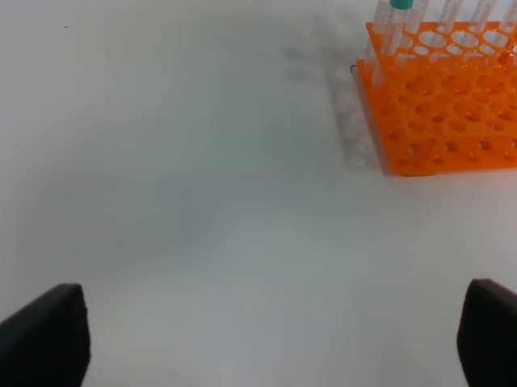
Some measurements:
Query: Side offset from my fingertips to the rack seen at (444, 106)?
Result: Just about 177 millimeters right.
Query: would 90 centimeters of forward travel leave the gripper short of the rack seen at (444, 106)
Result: No
